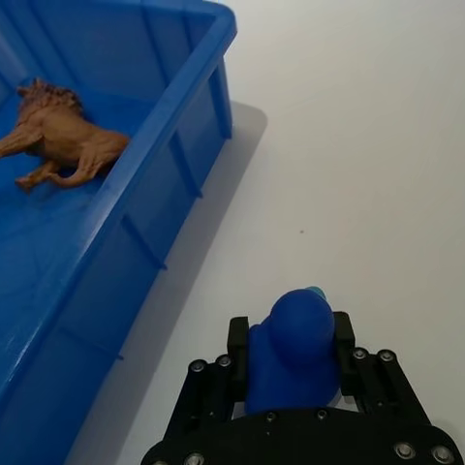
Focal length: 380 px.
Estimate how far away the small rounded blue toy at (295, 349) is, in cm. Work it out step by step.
Real size: about 3.5 cm
Endpoints: (248, 353), (334, 346)
Apparent size = sqrt((334 - 248)^2 + (353 - 346)^2) = 86 px
Depth = focal length * real size / apparent size = 380 * 3.5 / 86 = 15.5 cm
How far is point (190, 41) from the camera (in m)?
0.205
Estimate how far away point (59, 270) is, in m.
0.123
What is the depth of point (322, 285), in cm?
19.3
